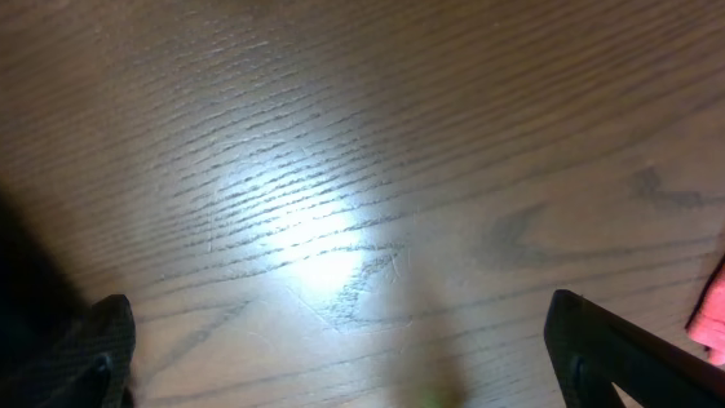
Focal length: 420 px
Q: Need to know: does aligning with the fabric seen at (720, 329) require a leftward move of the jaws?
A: No
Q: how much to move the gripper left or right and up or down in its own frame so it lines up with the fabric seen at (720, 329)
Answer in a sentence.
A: To line the gripper up with the fabric seen at (720, 329) in its own frame, it should move 223 millimetres right and 112 millimetres down.
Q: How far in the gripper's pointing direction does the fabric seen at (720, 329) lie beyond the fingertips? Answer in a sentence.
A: Depth-wise, along the approach, the fabric seen at (720, 329) lies in front of the fingers by 113 millimetres.
